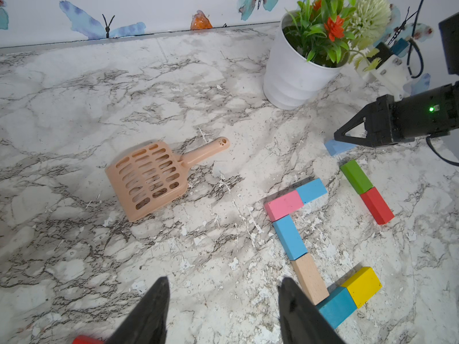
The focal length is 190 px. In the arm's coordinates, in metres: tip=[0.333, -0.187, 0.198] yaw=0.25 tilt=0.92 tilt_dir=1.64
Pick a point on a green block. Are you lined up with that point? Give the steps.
Green block: at (353, 172)
Spot straight below the gripper: (191, 275)
Error right in the picture ≈ 0.294 m
Error up in the picture ≈ 0.165 m
Picture right, in the arm's axes = (cos(yaw), sin(yaw)) = (cos(0.25), sin(0.25)) = (0.969, 0.247)
Picture up, in the arm's axes = (-sin(yaw), cos(yaw)) = (-0.247, 0.969)
Move = error right × picture right + error up × picture up = 0.294 × (0.969, 0.247) + 0.165 × (-0.247, 0.969) = (0.244, 0.233) m
New position = tip + move = (0.333, -0.187) + (0.244, 0.233) = (0.577, 0.046) m
Length of the move = √(0.244² + 0.233²) = 0.337 m
Lined up (within 0.02 m)? 0.337 ≥ 0.02, so no
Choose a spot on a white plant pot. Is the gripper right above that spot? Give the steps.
White plant pot: at (296, 78)
Spot straight below the gripper: (191, 275)
Error right in the picture ≈ 0.147 m
Error up in the picture ≈ 0.281 m
Picture right, in the arm's axes = (cos(yaw), sin(yaw)) = (cos(0.25), sin(0.25)) = (0.969, 0.247)
Picture up, in the arm's axes = (-sin(yaw), cos(yaw)) = (-0.247, 0.969)
Move = error right × picture right + error up × picture up = 0.147 × (0.969, 0.247) + 0.281 × (-0.247, 0.969) = (0.073, 0.309) m
New position = tip + move = (0.333, -0.187) + (0.073, 0.309) = (0.406, 0.122) m
Length of the move = √(0.073² + 0.309²) = 0.318 m
Lined up (within 0.02 m)? 0.318 ≥ 0.02, so no
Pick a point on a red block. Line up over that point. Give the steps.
Red block: at (376, 204)
Spot straight below the gripper: (191, 275)
Error right in the picture ≈ 0.328 m
Error up in the picture ≈ 0.109 m
Picture right, in the arm's axes = (cos(yaw), sin(yaw)) = (cos(0.25), sin(0.25)) = (0.969, 0.247)
Picture up, in the arm's axes = (-sin(yaw), cos(yaw)) = (-0.247, 0.969)
Move = error right × picture right + error up × picture up = 0.328 × (0.969, 0.247) + 0.109 × (-0.247, 0.969) = (0.291, 0.187) m
New position = tip + move = (0.333, -0.187) + (0.291, 0.187) = (0.624, 0.000) m
Length of the move = √(0.291² + 0.187²) = 0.346 m
Lined up before the move (within 0.02 m)? 0.346 ≥ 0.02, so no
